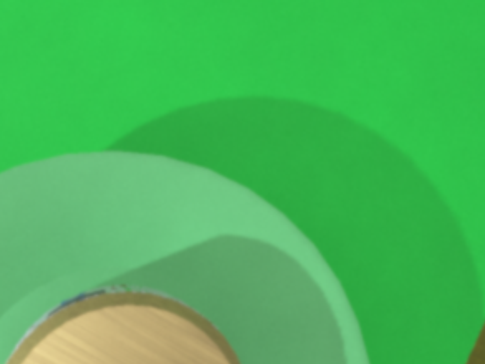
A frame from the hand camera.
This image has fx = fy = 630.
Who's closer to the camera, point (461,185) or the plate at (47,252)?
Going with the plate at (47,252).

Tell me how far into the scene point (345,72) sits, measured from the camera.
I'd say 269 mm.

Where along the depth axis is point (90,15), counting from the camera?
Close to 244 mm.

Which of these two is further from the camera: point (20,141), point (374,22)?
Point (374,22), I'd say.

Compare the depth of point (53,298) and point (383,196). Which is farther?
The more distant is point (383,196).

